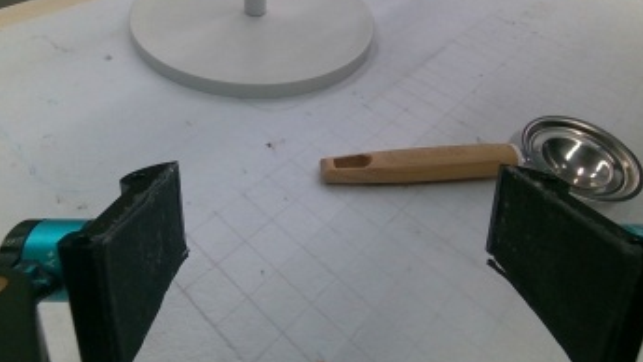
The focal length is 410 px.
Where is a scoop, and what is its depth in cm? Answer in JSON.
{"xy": [569, 148], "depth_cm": 26.6}
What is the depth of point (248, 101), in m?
0.289
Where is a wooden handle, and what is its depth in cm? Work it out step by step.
Location: (442, 163)
Opposite edges: (321, 170), (518, 159)
Size in pixels = √((518 − 321)² + (170 − 159)²) = 197 px
Actual size ≈ 12.0 cm
Distance = focal length × actual size ÷ size in pixels = 410 × 12.0 ÷ 197 = 25.0 cm
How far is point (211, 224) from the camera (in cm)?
21.8
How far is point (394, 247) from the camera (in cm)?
21.7
